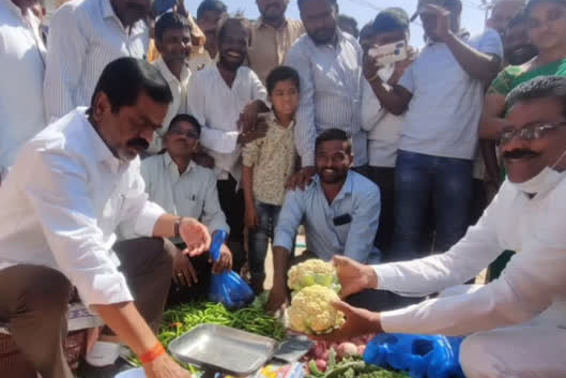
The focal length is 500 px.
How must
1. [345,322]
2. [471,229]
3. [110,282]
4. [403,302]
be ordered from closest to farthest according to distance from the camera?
1. [110,282]
2. [345,322]
3. [471,229]
4. [403,302]

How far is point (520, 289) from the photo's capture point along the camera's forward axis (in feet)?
7.54

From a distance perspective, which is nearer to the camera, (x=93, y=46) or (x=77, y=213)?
(x=77, y=213)

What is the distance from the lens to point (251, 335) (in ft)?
8.23

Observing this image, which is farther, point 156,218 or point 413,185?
point 413,185

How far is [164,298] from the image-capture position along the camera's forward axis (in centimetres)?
317

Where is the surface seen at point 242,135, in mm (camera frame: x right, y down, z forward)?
(-367, -477, 4491)

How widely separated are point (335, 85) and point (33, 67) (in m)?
2.41

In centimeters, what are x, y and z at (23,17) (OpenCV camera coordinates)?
(-180, -118, 344)

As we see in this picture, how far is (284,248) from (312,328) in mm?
1574

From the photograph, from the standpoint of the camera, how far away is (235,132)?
14.9 ft

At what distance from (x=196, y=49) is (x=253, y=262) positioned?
92.9 inches

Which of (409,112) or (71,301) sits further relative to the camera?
(409,112)

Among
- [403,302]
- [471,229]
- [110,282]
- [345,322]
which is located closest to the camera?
[110,282]

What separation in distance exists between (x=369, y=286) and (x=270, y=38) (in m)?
2.98

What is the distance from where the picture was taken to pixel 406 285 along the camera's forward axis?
9.86 ft

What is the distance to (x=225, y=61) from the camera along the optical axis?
4515 millimetres

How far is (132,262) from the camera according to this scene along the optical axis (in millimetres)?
3047

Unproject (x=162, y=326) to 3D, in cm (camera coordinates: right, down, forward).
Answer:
(-90, 102, 367)

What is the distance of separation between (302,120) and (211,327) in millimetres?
2293

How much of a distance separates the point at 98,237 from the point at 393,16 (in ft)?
10.9

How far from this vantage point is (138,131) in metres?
2.53

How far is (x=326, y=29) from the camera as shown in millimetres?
4419
